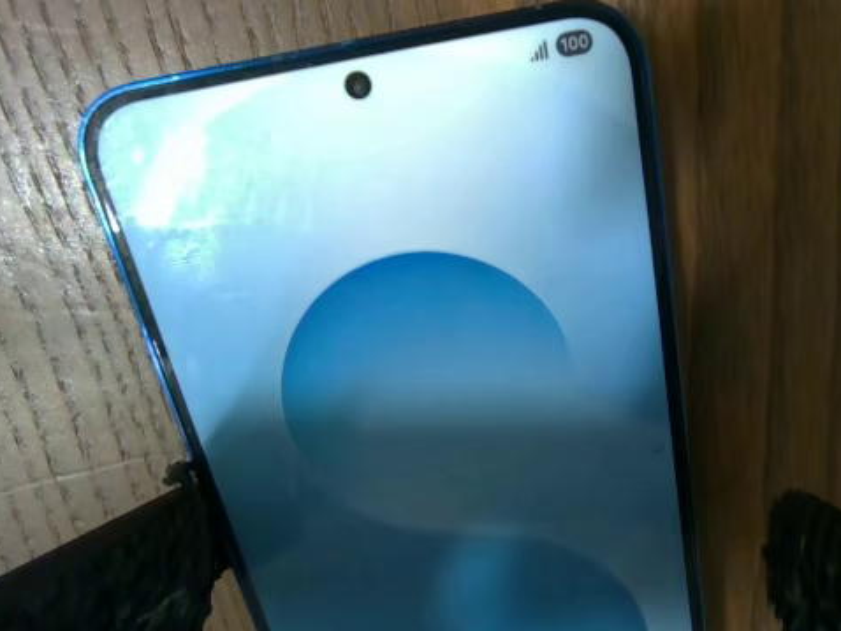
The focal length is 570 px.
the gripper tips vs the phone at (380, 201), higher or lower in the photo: lower
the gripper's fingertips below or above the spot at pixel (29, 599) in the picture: above
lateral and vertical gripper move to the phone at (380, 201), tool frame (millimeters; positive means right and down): -15, -52
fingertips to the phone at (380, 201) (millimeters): 55
